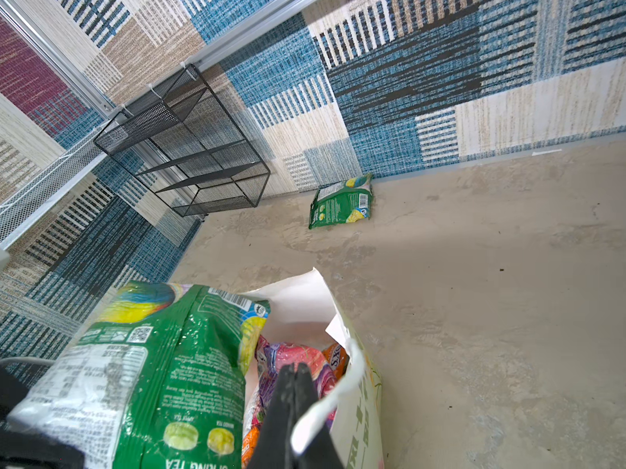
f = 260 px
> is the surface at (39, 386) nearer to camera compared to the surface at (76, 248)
yes
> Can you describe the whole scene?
A green and silver packet is close to the camera beside an open white paper bag with brightly coloured packets inside. Behind them, another green packet lies on a mottled beige surface near a black wire rack. The background is covered in a patchwork pattern of blue, beige, white and maroon.
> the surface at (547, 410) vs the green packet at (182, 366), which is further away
the surface at (547, 410)
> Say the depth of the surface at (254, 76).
57.1 cm
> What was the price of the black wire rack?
The photo doesn't show what the rack cost, so I can't tell.
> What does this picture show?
A gripper's view of a green packet held near an open paper bag of colourful packets, with another green packet and a black wire rack farther back.
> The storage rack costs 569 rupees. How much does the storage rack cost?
569 rupees
